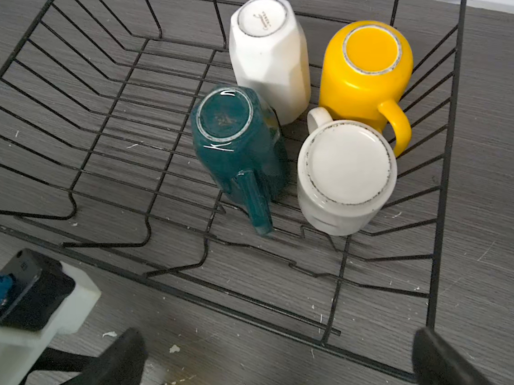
Q: As seen in the picture, which way should the gripper move horizontally to make room between itself and the teal faceted mug seen at x=240, y=150?
a: right
b: left
A: a
Q: Tell me: which way should the gripper move sideways to line up with the yellow mug seen at x=367, y=58, left or right?
a: left
b: right
A: b
Q: On the screen, which way vertically is the teal faceted mug seen at x=240, y=150 from the yellow mug seen at x=367, y=58? Up or down?
a: up
b: down
A: b
Q: Relative to the yellow mug seen at x=367, y=58, which way is the white mug seen at x=268, y=37 in the photo: right or left?
a: right
b: left
A: b
Q: Should the white mug seen at x=268, y=37 go down or up in the frame in order to reach the teal faceted mug seen at x=240, y=150?
a: up
b: down
A: b
